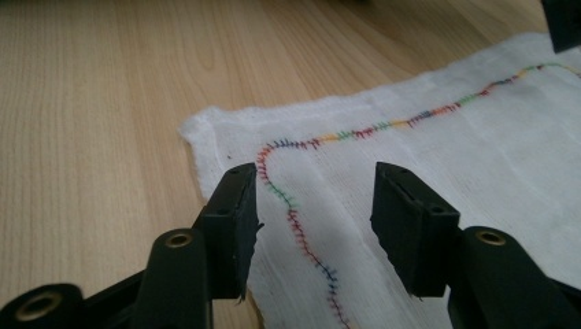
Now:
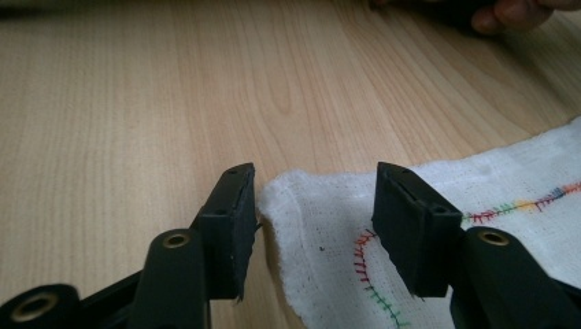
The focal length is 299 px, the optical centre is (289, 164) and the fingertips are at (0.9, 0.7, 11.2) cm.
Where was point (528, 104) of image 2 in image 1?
[414, 54]
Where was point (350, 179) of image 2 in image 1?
[258, 112]
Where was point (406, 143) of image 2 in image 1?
[309, 86]
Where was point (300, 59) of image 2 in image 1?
[224, 30]
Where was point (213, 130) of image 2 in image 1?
[148, 85]
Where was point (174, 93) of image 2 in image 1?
[116, 60]
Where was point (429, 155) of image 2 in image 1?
[327, 93]
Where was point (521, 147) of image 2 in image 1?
[402, 84]
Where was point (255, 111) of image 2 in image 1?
[184, 69]
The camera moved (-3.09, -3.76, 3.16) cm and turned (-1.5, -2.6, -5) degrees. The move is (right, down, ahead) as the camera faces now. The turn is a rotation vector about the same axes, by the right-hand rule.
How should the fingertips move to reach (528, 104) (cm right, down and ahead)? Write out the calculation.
In image 1: (414, 54)
Lens distortion: small
Without the rotation = (414, 54) rotated by (1.5, 2.6, 5) degrees = (441, 55)
Parallax in x = 441 - 528 = -87 px
Pixels from centre = 441 - 289 = 152 px
Depth = (focal length × move right - pixels from centre × move ahead) / parallax = (299 × (-3.09) - 152 × 3.16) / (-87) = (-923.91 - 480.32) / (-87) = -1404.23 / (-87) = 16.1 cm
Right of the camera = (x - centre x) × depth / focal length = (528 - 289) × 16.1 / 299 = 12.9 cm
Down from the camera = (y - centre y) × depth / focal length = (104 - 164) × 16.1 / 299 = -3.2 cm
Offset = (right, down, depth) - fingertips = (12.9, -3.2, 16.1) - (0.9, 0.7, 11.2) = (12.0, -3.9, 4.9) cm
Between the fingers? no
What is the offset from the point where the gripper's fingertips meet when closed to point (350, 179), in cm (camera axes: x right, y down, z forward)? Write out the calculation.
In image 1: (258, 112)
Lens distortion: small
Without the rotation = (258, 112) rotated by (1.5, 2.6, 5) degrees = (277, 102)
Parallax in y = 102 - 179 = -77 px
Pixels from centre = 102 - 164 = -62 px
Depth = (focal length × move down - pixels from centre × move ahead) / parallax = (299 × (-3.76) - (-62) × 3.16) / (-77) = (-1124.24 - (-195.92)) / (-77) = -928.32 / (-77) = 12.1 cm
Right of the camera = (x - centre x) × depth / focal length = (350 - 289) × 12.1 / 299 = 2.5 cm
Down from the camera = (y - centre y) × depth / focal length = (179 - 164) × 12.1 / 299 = 0.6 cm
Offset = (right, down, depth) - fingertips = (2.5, 0.6, 12.1) - (0.9, 0.7, 11.2) = (1.6, -0.1, 0.9) cm
Between the fingers? maybe
